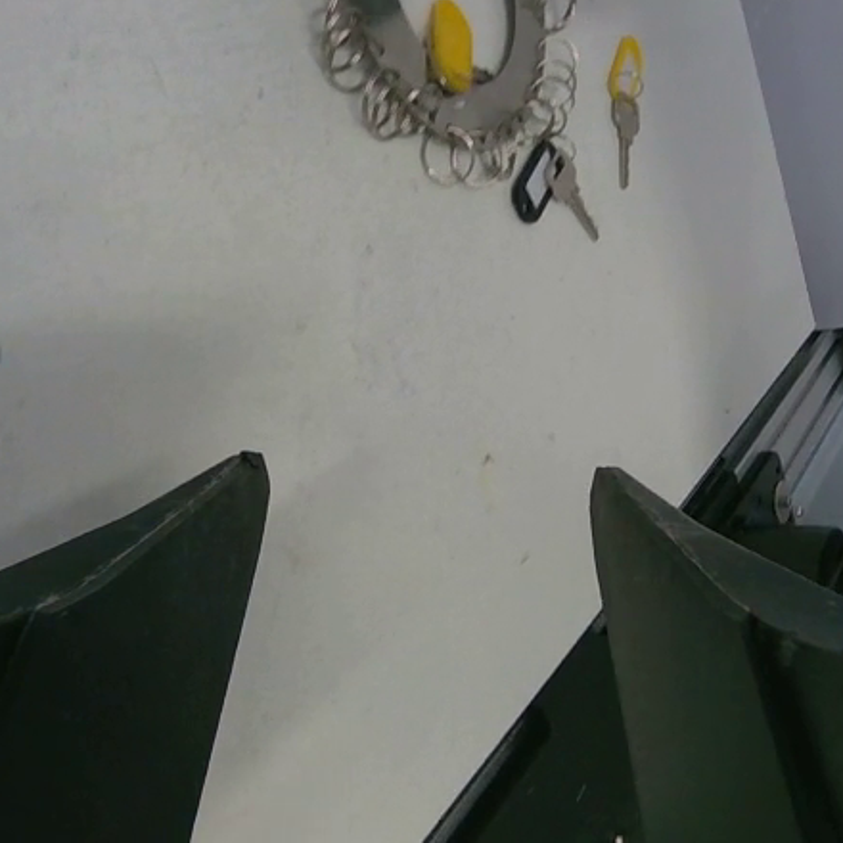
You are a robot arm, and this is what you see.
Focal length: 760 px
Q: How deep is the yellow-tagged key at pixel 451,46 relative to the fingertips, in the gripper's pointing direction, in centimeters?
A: 22.0
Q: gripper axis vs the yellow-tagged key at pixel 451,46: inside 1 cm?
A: no
